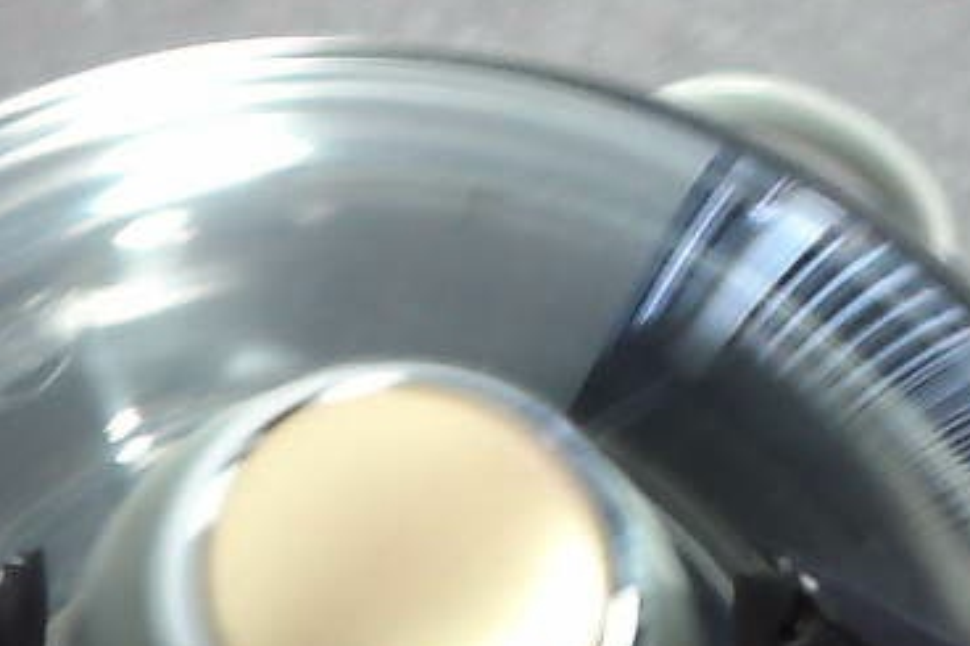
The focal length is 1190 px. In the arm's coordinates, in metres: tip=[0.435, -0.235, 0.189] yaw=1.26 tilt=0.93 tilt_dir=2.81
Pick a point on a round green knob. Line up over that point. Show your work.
Round green knob: at (404, 623)
Going straight down, the gripper lands at: (396, 588)
Error right in the picture ≈ 0.001 m
Error up in the picture ≈ -0.011 m
Picture right, in the arm's axes = (cos(yaw), sin(yaw)) = (cos(1.26), sin(1.26)) = (0.306, 0.952)
Picture up, in the arm's axes = (-sin(yaw), cos(yaw)) = (-0.952, 0.306)
Move = error right * picture right + error up * picture up = 0.001 * (0.306, 0.952) + (-0.011) * (-0.952, 0.306) = (0.011, -0.002) m
Target = tip + move = (0.435, -0.235) + (0.011, -0.002) = (0.446, -0.237) m
Length of the move = sqrt(0.011^2 + (-0.002)^2) = 0.011 m
Lined up already (within 0.02 m)? 0.011 < 0.02, so yes
